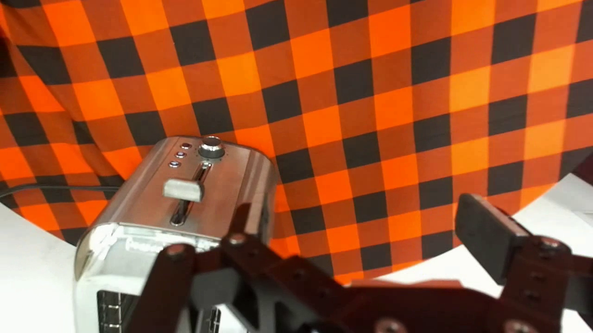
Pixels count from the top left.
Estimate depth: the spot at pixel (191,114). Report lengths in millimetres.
375 mm
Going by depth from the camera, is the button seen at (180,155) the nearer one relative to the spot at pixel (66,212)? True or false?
true
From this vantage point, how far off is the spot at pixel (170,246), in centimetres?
10.9 cm
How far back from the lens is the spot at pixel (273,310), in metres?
0.096 m
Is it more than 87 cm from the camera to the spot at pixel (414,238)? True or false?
false
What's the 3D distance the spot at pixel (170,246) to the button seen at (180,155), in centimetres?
24.2 cm
